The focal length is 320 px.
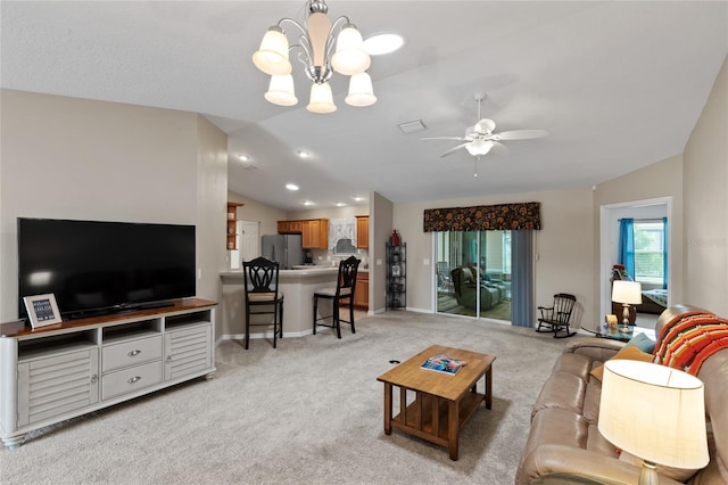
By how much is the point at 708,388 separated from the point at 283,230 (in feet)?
26.6

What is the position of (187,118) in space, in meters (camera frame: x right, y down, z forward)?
(-1.97, -1.37, 3.59)

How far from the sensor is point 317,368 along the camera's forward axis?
3.59 m

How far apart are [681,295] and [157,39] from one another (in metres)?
5.64

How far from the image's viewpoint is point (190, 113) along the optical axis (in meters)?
3.60

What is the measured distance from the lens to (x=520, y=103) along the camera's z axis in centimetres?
311

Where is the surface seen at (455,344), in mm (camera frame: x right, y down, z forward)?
(1290, 1435, 4551)

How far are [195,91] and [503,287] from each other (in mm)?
5538

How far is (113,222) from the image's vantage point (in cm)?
284

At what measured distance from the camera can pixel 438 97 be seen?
10.3ft

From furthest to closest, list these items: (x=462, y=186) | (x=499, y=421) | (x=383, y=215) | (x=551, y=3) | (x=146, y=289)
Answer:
(x=383, y=215) > (x=462, y=186) > (x=146, y=289) > (x=499, y=421) > (x=551, y=3)

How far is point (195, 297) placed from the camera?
12.0 ft

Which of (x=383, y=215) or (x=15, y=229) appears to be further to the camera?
(x=383, y=215)

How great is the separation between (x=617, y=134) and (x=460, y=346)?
10.3ft

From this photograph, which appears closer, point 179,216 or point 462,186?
point 179,216

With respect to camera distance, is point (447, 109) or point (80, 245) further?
point (447, 109)

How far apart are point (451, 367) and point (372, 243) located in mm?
4068

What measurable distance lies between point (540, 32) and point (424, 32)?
0.80 metres

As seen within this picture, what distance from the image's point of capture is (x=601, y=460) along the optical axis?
1.26m

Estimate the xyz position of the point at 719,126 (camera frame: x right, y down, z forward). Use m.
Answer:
(2.70, -0.88, 2.46)

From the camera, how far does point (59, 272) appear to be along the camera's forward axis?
2.56 m

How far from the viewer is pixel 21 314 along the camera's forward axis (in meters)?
2.40

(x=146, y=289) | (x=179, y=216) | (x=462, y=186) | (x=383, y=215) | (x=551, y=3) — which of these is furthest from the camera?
(x=383, y=215)
